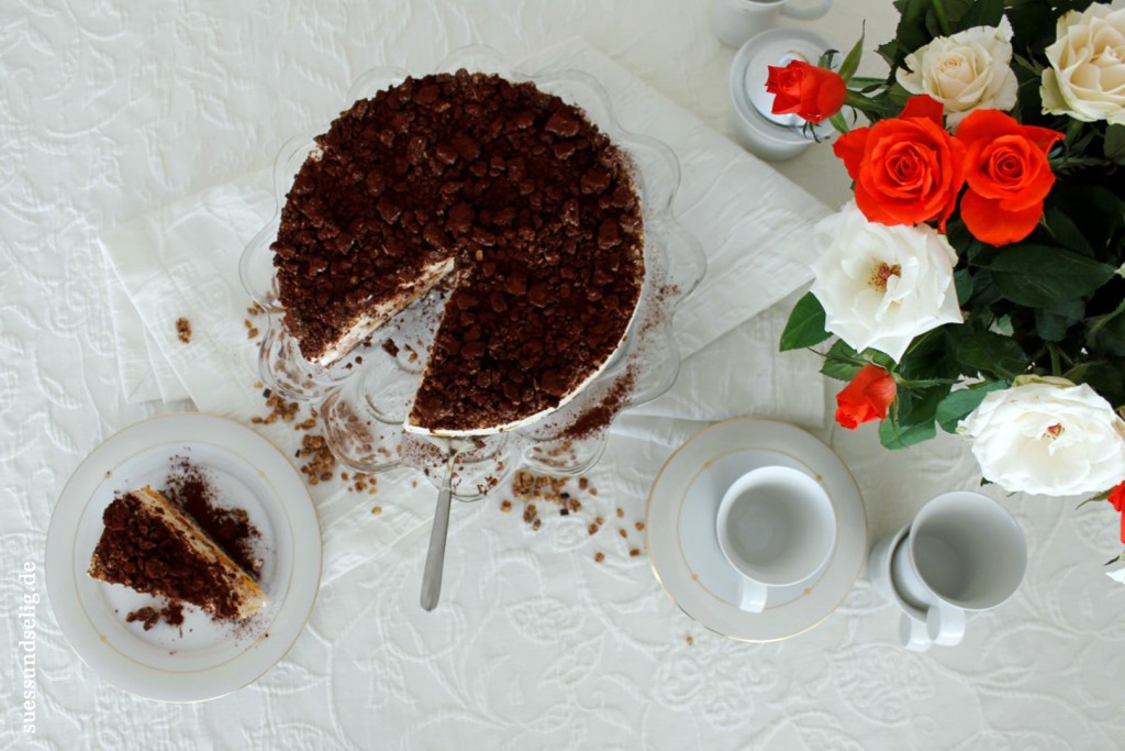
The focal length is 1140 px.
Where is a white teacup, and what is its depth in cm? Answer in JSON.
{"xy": [958, 562], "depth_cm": 76.1}
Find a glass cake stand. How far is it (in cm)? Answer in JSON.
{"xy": [399, 364], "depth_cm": 78.8}
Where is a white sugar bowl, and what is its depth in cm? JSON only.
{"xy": [760, 100], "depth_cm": 76.5}
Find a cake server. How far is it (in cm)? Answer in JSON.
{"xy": [440, 528], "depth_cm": 73.9}
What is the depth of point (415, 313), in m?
0.81
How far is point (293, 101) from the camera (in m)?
0.83
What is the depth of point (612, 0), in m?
0.83
